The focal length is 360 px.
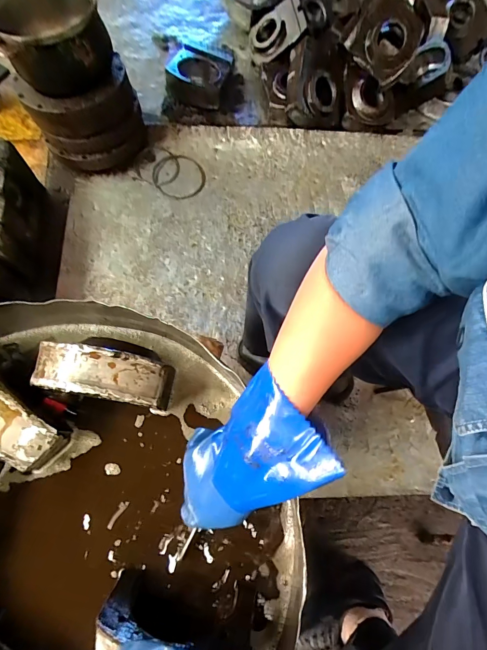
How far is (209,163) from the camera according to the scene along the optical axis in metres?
1.10

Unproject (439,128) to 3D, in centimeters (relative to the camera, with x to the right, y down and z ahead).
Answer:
(13.4, -12.9, 25.2)

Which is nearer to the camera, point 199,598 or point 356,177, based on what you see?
point 199,598

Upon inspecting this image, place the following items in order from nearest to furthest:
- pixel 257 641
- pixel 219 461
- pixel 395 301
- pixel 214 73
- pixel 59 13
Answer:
pixel 395 301, pixel 219 461, pixel 257 641, pixel 59 13, pixel 214 73

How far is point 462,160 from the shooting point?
0.22 m

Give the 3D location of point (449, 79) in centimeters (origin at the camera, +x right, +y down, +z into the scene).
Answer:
(71.4, -82.5, 129.9)

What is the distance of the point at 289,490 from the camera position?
0.31 m

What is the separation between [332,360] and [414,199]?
13.6cm

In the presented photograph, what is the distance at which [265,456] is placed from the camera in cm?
30.6

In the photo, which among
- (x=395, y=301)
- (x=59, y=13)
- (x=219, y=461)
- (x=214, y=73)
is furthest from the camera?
(x=214, y=73)

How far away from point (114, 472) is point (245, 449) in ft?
0.78

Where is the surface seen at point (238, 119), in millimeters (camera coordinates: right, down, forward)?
(-9, -628, 1221)

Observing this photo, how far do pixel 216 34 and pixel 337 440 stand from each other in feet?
4.70

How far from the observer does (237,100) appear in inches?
48.57

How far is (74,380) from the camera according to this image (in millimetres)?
442

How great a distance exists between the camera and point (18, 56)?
2.953 feet

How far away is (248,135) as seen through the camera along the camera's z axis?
3.614ft

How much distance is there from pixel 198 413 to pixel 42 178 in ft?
3.12

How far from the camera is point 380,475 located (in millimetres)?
746

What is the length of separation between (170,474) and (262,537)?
0.476ft

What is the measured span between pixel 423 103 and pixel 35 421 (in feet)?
4.84

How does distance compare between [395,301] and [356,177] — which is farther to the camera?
[356,177]

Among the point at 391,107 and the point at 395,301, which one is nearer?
the point at 395,301
